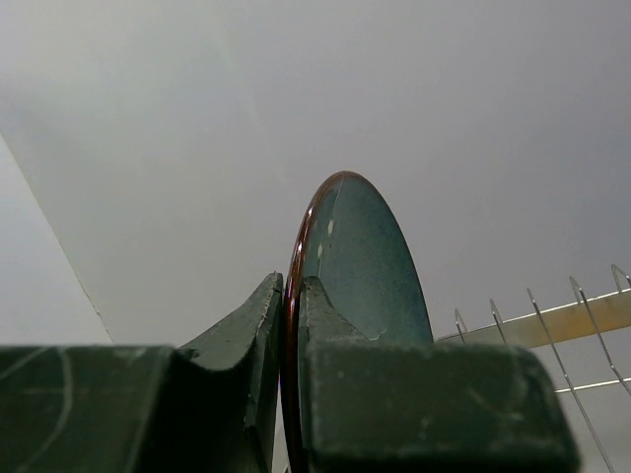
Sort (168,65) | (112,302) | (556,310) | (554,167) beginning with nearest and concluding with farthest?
(556,310) → (554,167) → (168,65) → (112,302)

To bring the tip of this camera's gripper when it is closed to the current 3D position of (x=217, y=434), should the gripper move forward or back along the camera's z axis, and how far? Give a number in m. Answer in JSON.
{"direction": "back", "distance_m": 0.095}

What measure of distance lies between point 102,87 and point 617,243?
64.0cm

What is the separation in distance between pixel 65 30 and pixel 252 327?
0.605 metres

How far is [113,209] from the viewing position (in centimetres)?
55.7

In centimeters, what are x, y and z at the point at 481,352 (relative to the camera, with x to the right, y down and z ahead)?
(1.5, 1.0, 3.4)

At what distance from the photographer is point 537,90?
1.239ft

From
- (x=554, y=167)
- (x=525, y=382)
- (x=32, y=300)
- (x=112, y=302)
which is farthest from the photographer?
(x=112, y=302)

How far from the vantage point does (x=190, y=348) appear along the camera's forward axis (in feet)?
0.253

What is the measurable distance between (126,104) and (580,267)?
57.9 cm

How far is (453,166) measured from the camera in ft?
1.375

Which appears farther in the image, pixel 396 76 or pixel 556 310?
pixel 396 76

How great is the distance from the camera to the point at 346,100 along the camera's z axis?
0.436 m

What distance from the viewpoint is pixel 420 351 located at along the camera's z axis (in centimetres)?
3.5

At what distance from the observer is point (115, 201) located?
1.817 ft

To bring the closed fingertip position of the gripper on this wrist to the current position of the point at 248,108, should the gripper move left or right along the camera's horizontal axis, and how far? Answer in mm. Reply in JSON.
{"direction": "left", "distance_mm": 67}

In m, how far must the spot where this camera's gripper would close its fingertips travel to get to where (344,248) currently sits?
0.051

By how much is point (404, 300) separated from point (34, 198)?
0.595 meters

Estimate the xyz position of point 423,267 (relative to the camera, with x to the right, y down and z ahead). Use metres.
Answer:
(0.135, 0.032, 0.453)

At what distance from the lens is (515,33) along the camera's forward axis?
0.372 meters

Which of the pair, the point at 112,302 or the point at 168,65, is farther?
the point at 112,302

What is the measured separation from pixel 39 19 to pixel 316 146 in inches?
16.63

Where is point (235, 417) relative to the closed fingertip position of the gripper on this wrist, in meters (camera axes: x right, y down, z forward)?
(-0.005, 0.009, -0.094)

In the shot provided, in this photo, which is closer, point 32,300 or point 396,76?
point 396,76

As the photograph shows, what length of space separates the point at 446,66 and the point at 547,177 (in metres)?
0.155

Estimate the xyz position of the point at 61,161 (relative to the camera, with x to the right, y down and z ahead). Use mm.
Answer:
(-362, -116, 561)

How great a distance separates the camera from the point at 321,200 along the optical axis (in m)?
0.167
